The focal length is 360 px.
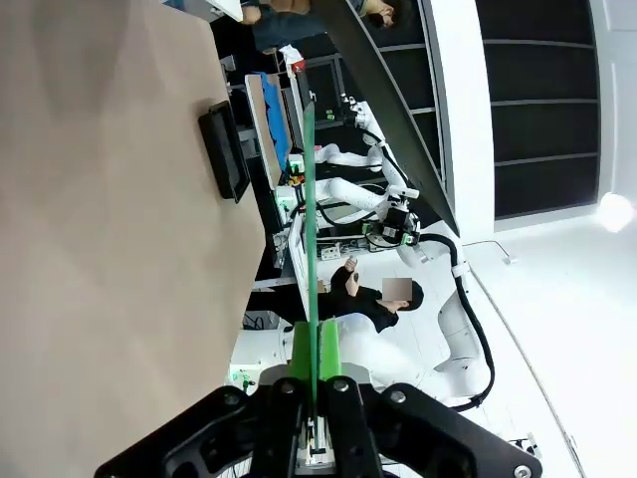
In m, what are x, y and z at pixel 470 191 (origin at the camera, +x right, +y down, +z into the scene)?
(2.061, -0.714, 4.553)

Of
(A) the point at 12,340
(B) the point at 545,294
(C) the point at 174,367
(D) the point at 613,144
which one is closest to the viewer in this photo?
(A) the point at 12,340

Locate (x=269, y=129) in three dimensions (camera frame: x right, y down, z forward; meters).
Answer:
(-0.268, -0.629, 1.903)

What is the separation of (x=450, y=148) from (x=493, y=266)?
5.294ft

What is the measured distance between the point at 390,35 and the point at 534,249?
339.7 centimetres

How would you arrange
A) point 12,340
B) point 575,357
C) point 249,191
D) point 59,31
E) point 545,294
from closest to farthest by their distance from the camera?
point 12,340 < point 59,31 < point 249,191 < point 575,357 < point 545,294

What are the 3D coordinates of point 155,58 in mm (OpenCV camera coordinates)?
(-240, -275, 446)

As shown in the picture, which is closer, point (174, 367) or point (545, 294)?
point (174, 367)

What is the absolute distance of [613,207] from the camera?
2508mm

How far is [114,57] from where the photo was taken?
1.121ft

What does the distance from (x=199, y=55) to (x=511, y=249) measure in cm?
483.3

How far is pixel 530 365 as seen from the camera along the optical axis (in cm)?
285.8

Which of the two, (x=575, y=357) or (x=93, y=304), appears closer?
(x=93, y=304)

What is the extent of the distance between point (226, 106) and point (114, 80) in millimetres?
360

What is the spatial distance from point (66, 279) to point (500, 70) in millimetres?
4889

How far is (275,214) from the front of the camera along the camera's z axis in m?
1.909

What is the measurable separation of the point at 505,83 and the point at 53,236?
16.168ft

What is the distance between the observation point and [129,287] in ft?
1.118

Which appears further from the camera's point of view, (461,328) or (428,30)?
(428,30)

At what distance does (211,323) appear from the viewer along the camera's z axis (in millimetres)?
532

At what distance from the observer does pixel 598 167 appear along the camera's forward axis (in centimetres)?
438.3

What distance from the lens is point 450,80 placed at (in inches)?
151.85

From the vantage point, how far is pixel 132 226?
36.4 cm
